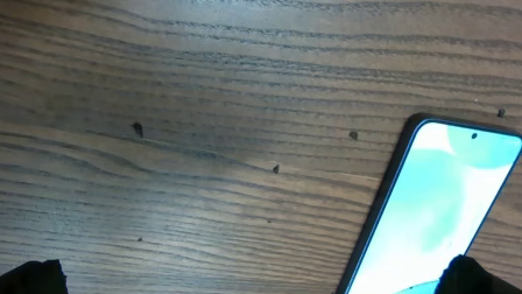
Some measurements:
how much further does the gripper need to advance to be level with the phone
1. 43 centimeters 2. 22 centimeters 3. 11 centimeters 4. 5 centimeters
3. 11 centimeters
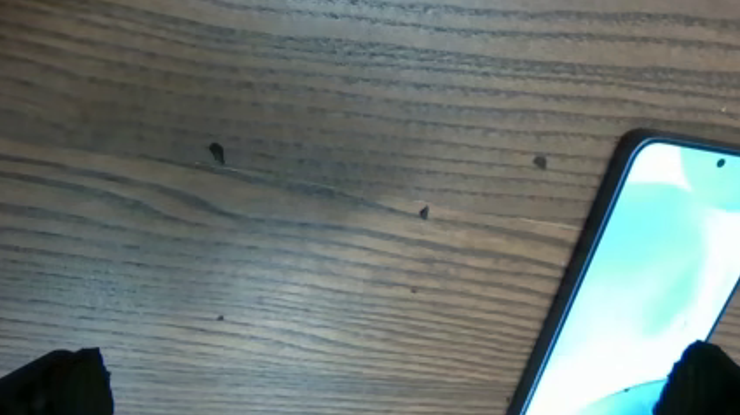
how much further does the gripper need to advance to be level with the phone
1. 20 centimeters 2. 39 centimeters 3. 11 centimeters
3. 11 centimeters
